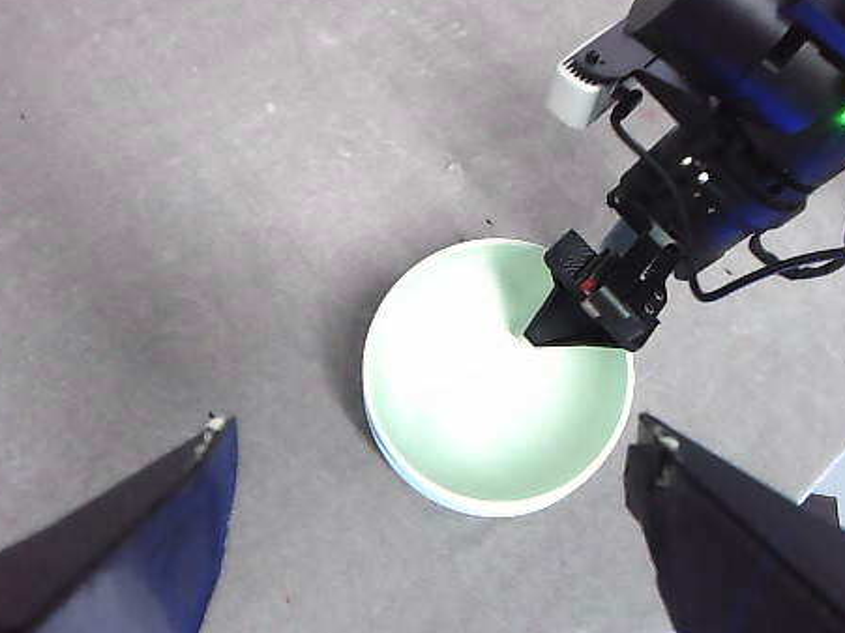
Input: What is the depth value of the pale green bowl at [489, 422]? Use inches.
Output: About 19.1 in from the camera.
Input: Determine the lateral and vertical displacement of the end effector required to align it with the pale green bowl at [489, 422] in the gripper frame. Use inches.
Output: It's 1.2 in right and 7.0 in down.
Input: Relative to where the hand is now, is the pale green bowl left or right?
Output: Right!
